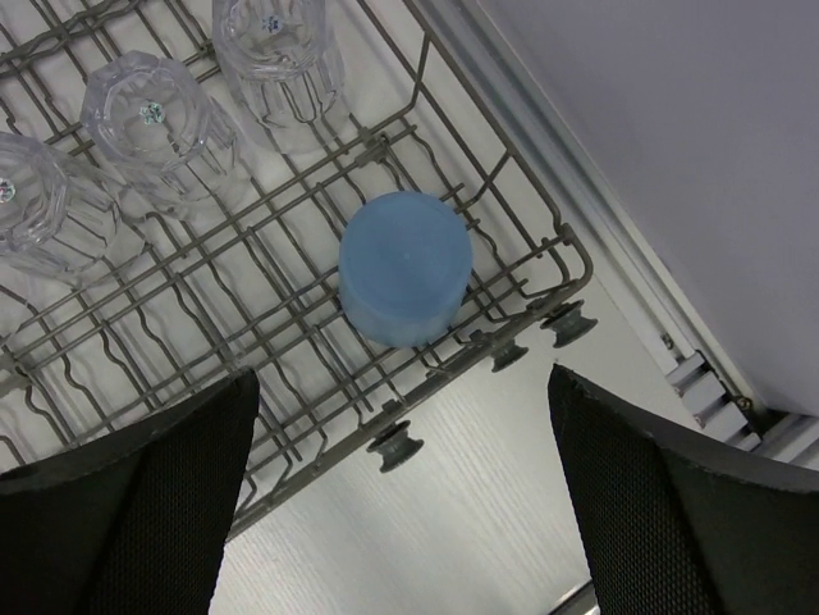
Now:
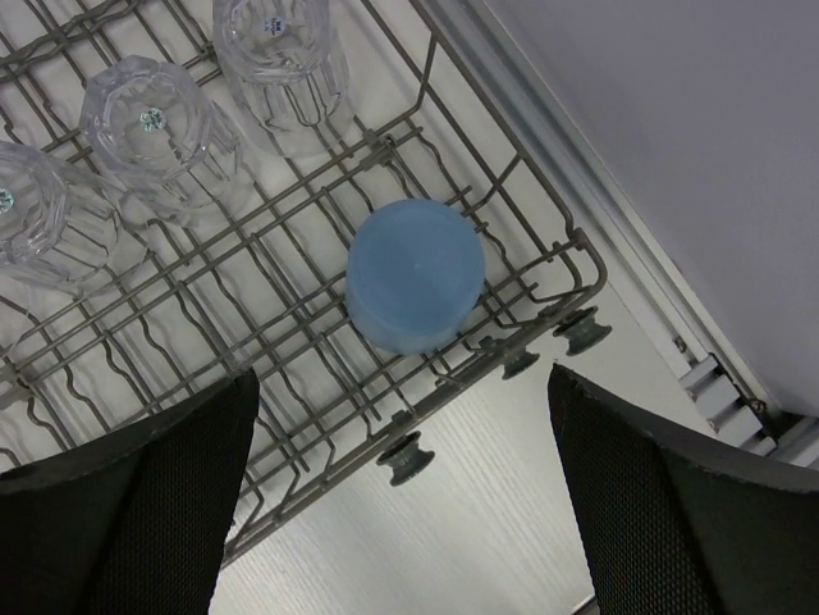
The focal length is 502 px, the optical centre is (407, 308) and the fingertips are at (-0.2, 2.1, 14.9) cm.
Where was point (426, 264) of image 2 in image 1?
[415, 254]
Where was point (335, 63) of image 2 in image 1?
[331, 61]
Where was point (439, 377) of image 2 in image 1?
[430, 369]
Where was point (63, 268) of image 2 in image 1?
[62, 258]
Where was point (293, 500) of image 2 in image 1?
[284, 486]
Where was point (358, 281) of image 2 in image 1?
[350, 270]
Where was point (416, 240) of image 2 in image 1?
[406, 228]
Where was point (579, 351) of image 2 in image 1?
[565, 343]
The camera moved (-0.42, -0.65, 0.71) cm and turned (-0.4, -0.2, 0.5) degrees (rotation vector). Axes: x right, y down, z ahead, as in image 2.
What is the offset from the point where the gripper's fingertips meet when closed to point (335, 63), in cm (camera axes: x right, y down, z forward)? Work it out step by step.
Same point in image 1: (331, 61)
Lens distortion: small
Corrected for the turn = (331, 61) rotated by (0.4, 0.2, -0.5) degrees = (330, 57)
Parallax in y = 57 - 63 = -6 px, too small to triangulate
Depth by eye ≈ 29.3 cm
Right of the camera = (x - centre x) * depth / focal length = (335 - 407) * 29.3 / 502 = -4.2 cm
Down from the camera = (y - centre y) * depth / focal length = (63 - 308) * 29.3 / 502 = -14.3 cm
From the fingertips = (right, down, depth) - fingertips = (-4.2, -14.3, 29.3) - (-0.2, 2.1, 14.9) = (-4.0, -16.4, 14.4) cm
Between the fingers? no
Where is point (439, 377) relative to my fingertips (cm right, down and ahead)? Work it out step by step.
Same point in image 1: (430, 369)
Lens distortion: small, but the point shifts too little to triangulate reliably
Depth by eye ≈ 33.8 cm
Right of the camera = (x - centre x) * depth / focal length = (439 - 407) * 33.8 / 502 = 2.2 cm
Down from the camera = (y - centre y) * depth / focal length = (377 - 308) * 33.8 / 502 = 4.6 cm
From the fingertips = (right, down, depth) - fingertips = (2.2, 4.6, 33.8) - (-0.2, 2.1, 14.9) = (2.4, 2.5, 18.9) cm
Between the fingers? no
